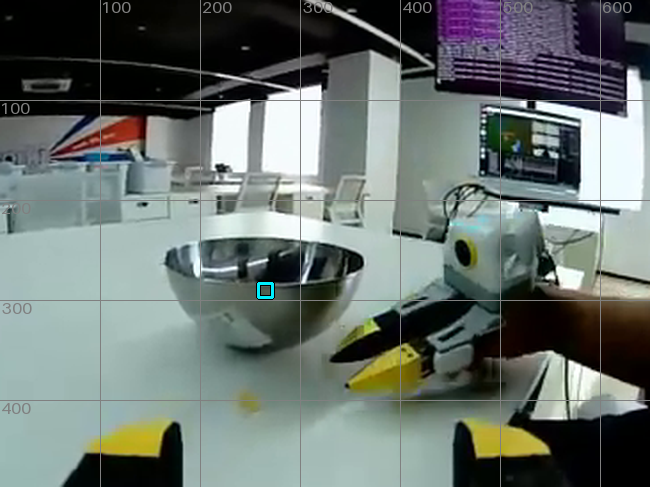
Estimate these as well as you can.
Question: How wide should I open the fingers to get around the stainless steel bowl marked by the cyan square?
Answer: 0.156 m

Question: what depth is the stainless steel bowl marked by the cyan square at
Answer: 0.281 m

